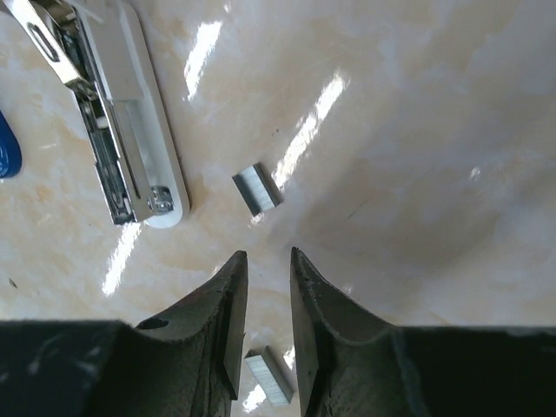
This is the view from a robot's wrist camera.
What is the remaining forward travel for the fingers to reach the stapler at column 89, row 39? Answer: Still 5.5 cm.
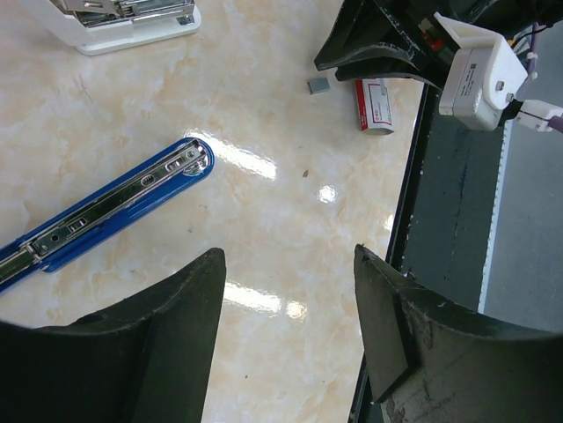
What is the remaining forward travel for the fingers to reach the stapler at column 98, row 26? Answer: Still 18.1 cm.
